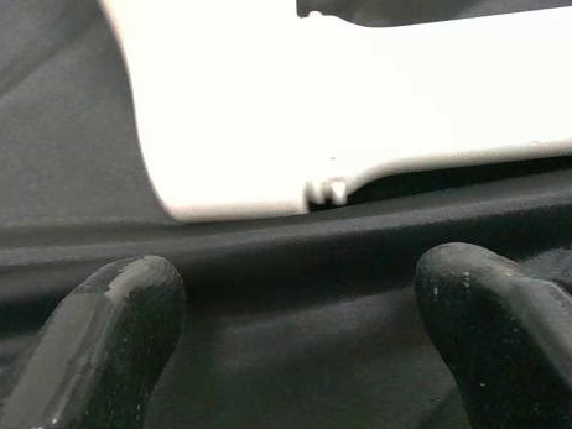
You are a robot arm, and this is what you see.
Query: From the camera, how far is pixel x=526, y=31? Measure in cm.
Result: 12.2cm
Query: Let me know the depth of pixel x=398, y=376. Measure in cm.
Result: 10.8cm
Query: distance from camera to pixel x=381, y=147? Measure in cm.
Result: 11.3cm
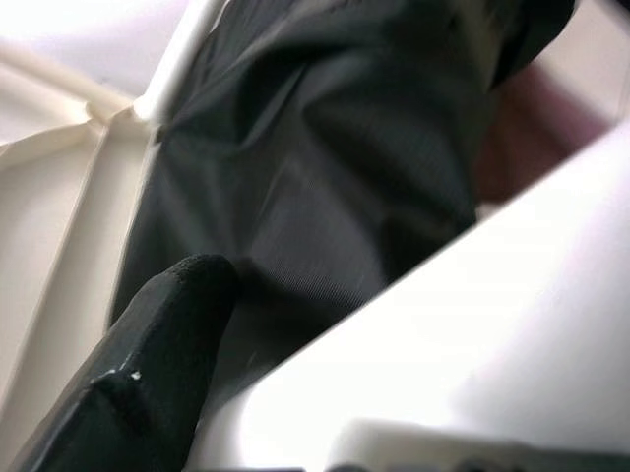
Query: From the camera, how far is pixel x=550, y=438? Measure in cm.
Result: 6.2cm
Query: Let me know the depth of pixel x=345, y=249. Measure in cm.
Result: 8.7cm
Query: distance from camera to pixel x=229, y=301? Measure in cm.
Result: 8.8cm
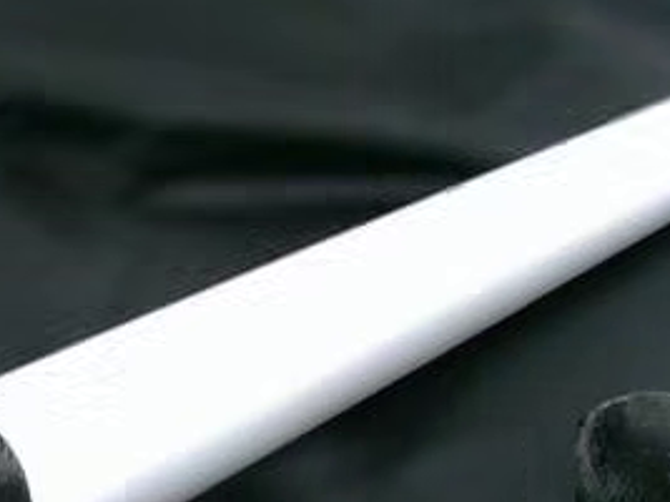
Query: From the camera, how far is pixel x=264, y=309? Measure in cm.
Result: 18.8cm
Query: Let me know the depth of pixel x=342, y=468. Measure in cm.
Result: 19.9cm
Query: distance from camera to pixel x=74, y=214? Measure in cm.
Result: 25.1cm
